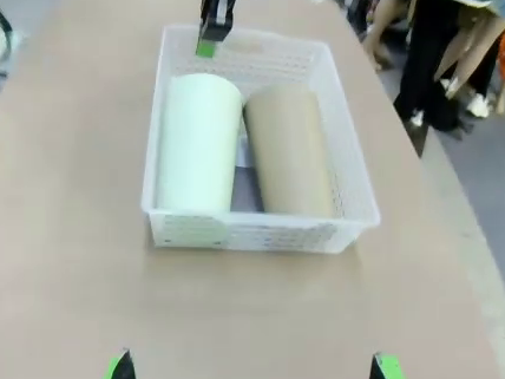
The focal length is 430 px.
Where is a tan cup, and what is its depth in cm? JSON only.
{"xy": [292, 149], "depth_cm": 40.7}
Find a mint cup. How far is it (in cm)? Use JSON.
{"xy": [197, 143], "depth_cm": 38.7}
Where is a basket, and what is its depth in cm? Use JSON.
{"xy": [250, 229], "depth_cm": 38.3}
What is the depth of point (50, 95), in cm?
51.0
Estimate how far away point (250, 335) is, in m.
0.374
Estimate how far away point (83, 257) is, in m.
0.386
